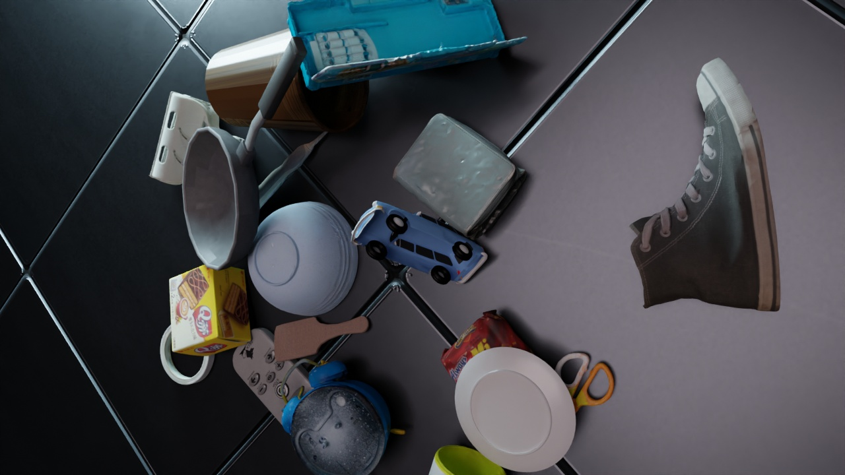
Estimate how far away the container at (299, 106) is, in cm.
75.0
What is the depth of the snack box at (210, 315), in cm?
81.5
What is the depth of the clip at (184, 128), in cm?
84.0
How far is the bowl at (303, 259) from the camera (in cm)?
76.4
